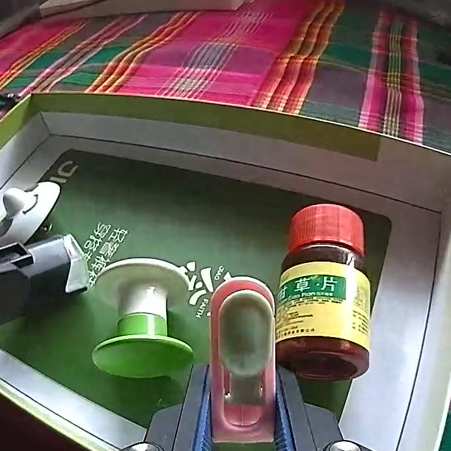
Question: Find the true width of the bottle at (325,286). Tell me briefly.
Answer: 1.2 inches or so.

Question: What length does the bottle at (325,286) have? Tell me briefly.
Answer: 2.4 inches or so.

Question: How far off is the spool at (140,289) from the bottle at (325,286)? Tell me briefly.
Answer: About 2.4 inches apart.

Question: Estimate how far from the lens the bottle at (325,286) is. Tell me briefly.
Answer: Its depth is about 4.7 inches.

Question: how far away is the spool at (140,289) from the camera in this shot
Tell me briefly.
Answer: Estimated at 5.2 inches.

